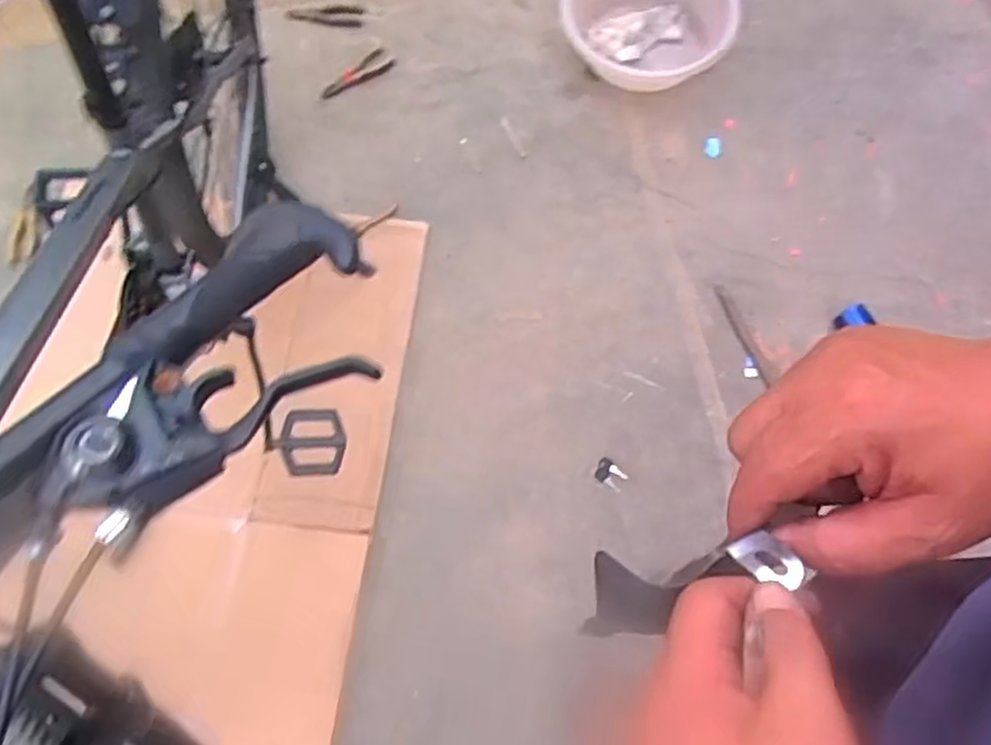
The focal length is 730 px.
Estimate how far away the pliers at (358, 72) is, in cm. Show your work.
Edges: (320, 97), (395, 56)
Physical span across the view ≈ 17.4 cm
Span in the image = √((395 - 320)² + (97 - 56)²) = 85 px
Distance = focal length · physical span / span in the image = 730 · 17.4 / 85 = 149.4 cm
